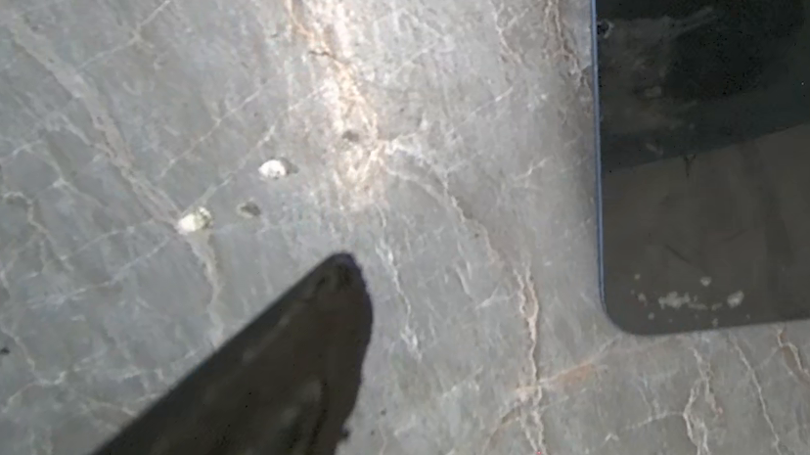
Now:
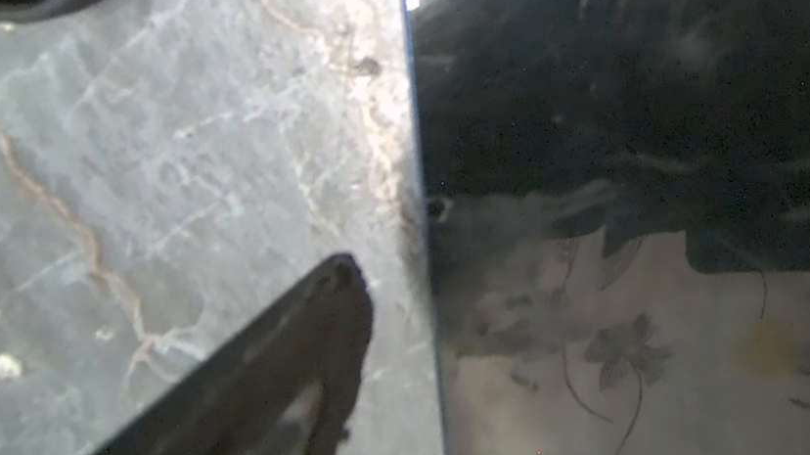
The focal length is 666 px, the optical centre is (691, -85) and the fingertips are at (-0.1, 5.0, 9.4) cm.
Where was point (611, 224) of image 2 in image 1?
[714, 36]
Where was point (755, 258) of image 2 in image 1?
[805, 57]
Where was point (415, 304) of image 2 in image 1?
[570, 111]
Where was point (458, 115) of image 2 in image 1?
out of view
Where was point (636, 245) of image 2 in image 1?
[730, 50]
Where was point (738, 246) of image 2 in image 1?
[794, 49]
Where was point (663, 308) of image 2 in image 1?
[746, 96]
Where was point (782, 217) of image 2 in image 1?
out of view
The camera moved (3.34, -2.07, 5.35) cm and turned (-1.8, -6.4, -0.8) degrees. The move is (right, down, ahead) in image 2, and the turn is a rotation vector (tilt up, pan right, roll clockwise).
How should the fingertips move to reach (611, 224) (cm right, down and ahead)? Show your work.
Match in image 1: (714, 36)
Lens distortion: small
Without the rotation = (714, 36) rotated by (1.8, 6.4, 0.8) degrees = (787, 16)
Shift in y = 16 − 224 = -208 px
Pixels from centre = 16 − (-85) = 101 px
Depth = (focal length × move down − pixels from centre × move ahead) ÷ shift = (666 × (-2.07) − 101 × 5.35) ÷ (-208) = (-1378.62 − 540.35) ÷ (-208) = -1918.97 ÷ (-208) = 9.2 cm
Right of the camera ≈ -1.1 cm
Down from the camera ≈ 4.0 cm
From the fingertips = (right, down, depth) − fingertips = (-1.1, 4.0, 9.2) − (-0.1, 5.0, 9.4) = (-1.0, -1.0, -0.2) cm
Between the fingers? maybe
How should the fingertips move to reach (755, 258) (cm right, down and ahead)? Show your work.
Match in image 1: (805, 57)
Lens distortion: small
Without the rotation = (805, 57) rotated by (1.8, 6.4, 0.8) degrees = (881, 41)
Shift in y = 41 − 258 = -217 px
Pixels from centre = 41 − (-85) = 126 px
Depth = (focal length × move down − pixels from centre × move ahead) ÷ shift = (666 × (-2.07) − 126 × 5.35) ÷ (-217) = (-1378.62 − 674.1) ÷ (-217) = -2052.72 ÷ (-217) = 9.5 cm
Right of the camera ≈ 0.9 cm
Down from the camera ≈ 4.6 cm
From the fingertips = (right, down, depth) − fingertips = (0.9, 4.6, 9.5) − (-0.1, 5.0, 9.4) = (1.0, -0.4, 0.1) cm
Between the fingers? yes
